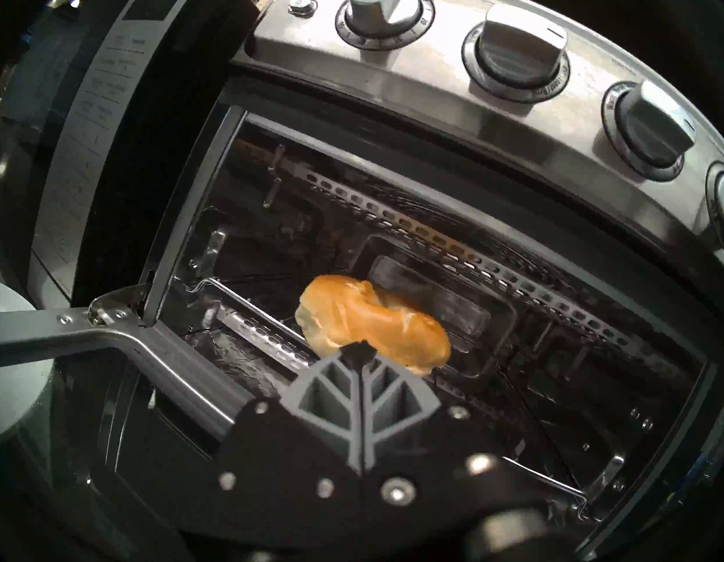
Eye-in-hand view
For this image, determine the depth of the golden bagel @ 373,323. I need it in inches.
=> 5.3 inches or so.
For this image, determine the depth of point 244,302. I need it in inches.
=> 6.7 inches or so.
For this image, determine the depth of point 410,382. I need it in inches.
=> 3.4 inches or so.
For this image, determine the depth of point 326,73. I need it in inches.
=> 5.2 inches or so.
For this image, determine the depth of point 210,127. I need it in inches.
=> 6.6 inches or so.
For this image, determine the depth of point 290,375. I need it in inches.
=> 8.9 inches or so.
Which has more distance from the camera: point 96,235 or point 578,226?
=> That would be point 96,235.
How far are the golden bagel @ 373,323 and point 410,382 from each other? I need it in inches.
=> Around 2.0 inches.
